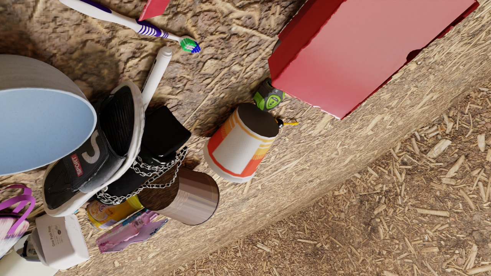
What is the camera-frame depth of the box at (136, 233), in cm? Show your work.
Edge pixels: (99, 251), (158, 214)
Physical size parallel to the image plane: about 14.9 cm
Apparent size = sqrt((158 - 99)^2 + (251 - 214)^2) = 70 px
Focal length: about 350 px
Depth = focal length * physical size / apparent size = 350 * 14.9 / 70 = 74.5 cm
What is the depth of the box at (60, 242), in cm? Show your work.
Edge pixels: (32, 242), (85, 242)
Physical size parallel to the image plane: about 10.6 cm
Apparent size = 85 - 32 = 53 px
Depth = focal length * physical size / apparent size = 350 * 10.6 / 53 = 70.0 cm
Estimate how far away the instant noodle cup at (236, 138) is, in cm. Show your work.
Edge pixels: (259, 108), (219, 176)
Physical size parallel to the image plane: about 15.9 cm
Apparent size = sqrt((259 - 219)^2 + (176 - 108)^2) = 79 px
Depth = focal length * physical size / apparent size = 350 * 15.9 / 79 = 70.4 cm
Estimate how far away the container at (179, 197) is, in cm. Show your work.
Edge pixels: (144, 189), (212, 215)
Physical size parallel to the image plane: about 16.4 cm
Apparent size = sqrt((212 - 144)^2 + (215 - 189)^2) = 73 px
Depth = focal length * physical size / apparent size = 350 * 16.4 / 73 = 78.6 cm
